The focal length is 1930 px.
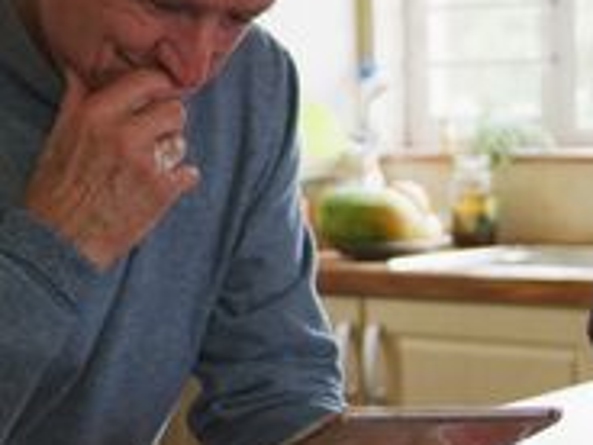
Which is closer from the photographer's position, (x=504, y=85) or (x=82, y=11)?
(x=82, y=11)

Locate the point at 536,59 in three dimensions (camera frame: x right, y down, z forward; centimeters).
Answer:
(48, -33, 392)

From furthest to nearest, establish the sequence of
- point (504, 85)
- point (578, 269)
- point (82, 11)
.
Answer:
point (504, 85) → point (578, 269) → point (82, 11)

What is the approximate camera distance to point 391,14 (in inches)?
161

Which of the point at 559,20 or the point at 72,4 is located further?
the point at 559,20

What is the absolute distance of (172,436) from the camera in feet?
11.5

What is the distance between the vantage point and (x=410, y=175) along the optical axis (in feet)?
13.0

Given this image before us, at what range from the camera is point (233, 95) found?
1.59 m

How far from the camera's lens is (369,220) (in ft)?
11.4

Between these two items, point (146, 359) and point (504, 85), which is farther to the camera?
point (504, 85)

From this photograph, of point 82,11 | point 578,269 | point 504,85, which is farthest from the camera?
point 504,85

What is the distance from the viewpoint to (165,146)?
130 cm

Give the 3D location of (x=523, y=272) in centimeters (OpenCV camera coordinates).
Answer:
(36, 8, 312)

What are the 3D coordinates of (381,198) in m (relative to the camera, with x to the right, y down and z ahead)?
(0.15, -0.04, 3.51)

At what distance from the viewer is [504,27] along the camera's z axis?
398cm

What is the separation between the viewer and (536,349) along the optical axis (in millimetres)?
3060

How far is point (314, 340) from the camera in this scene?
160 cm

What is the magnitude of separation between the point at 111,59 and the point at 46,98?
0.10m

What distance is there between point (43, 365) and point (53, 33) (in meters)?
0.28

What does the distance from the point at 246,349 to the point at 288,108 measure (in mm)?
207

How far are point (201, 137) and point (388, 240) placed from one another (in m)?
1.95

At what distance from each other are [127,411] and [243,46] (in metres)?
0.33

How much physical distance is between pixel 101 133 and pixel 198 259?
0.28 meters
